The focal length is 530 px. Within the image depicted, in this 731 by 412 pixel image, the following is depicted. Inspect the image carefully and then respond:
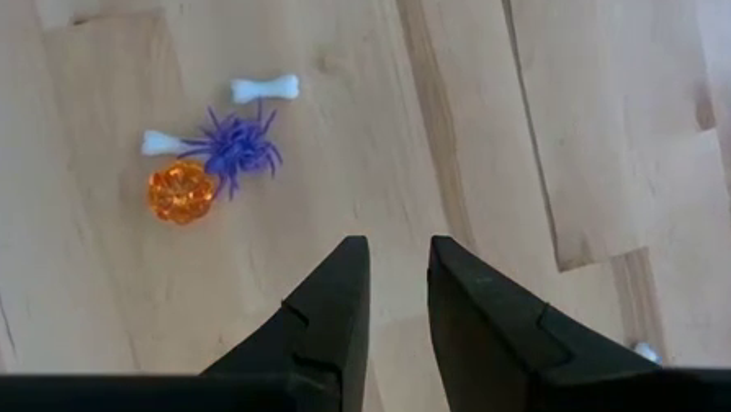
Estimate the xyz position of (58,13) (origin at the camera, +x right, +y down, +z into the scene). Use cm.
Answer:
(-11.1, -7.0, 18.5)

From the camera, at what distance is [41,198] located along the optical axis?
19.2 centimetres

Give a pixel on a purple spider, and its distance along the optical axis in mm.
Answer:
(236, 144), 196 mm

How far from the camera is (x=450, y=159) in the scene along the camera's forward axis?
21.7cm

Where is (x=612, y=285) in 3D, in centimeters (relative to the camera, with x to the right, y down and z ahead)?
(10.8, 3.5, 23.6)

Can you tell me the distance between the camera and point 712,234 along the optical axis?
0.792ft

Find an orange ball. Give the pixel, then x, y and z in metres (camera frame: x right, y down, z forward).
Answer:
(182, 192), at (-0.066, -0.005, 0.191)

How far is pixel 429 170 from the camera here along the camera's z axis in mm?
216

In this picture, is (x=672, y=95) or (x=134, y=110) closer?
(x=134, y=110)

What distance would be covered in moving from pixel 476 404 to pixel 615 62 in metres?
0.193

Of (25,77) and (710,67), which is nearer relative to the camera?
(25,77)

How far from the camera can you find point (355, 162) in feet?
0.689

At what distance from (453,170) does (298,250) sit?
0.232 ft

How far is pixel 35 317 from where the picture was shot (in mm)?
197

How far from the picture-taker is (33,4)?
183mm

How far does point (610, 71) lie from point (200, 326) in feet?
0.653

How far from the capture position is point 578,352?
6.4 cm

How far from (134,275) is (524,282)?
0.516 feet
